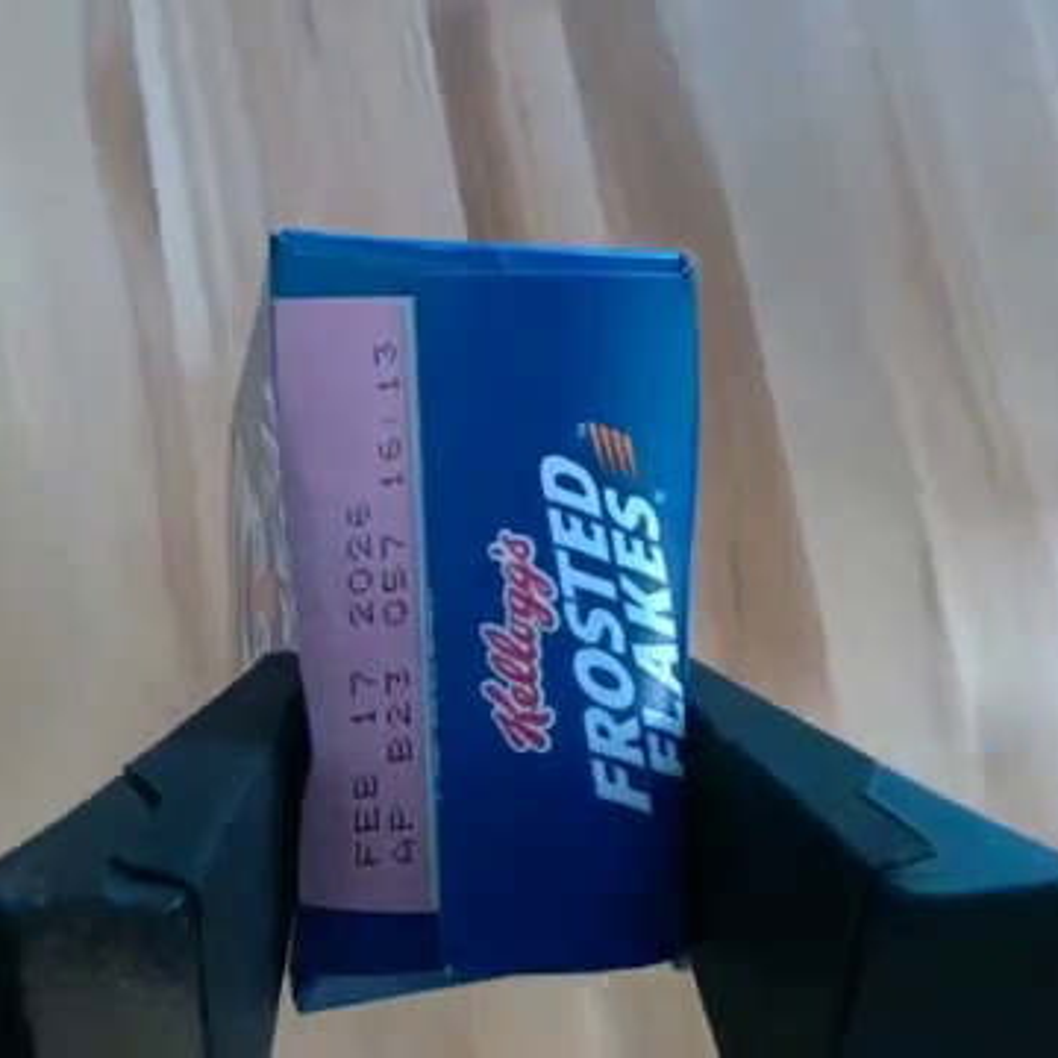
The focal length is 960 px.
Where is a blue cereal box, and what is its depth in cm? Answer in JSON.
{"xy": [468, 401], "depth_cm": 8.7}
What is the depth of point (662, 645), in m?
0.09
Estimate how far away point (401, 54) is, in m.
0.29
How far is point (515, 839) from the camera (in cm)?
8.4
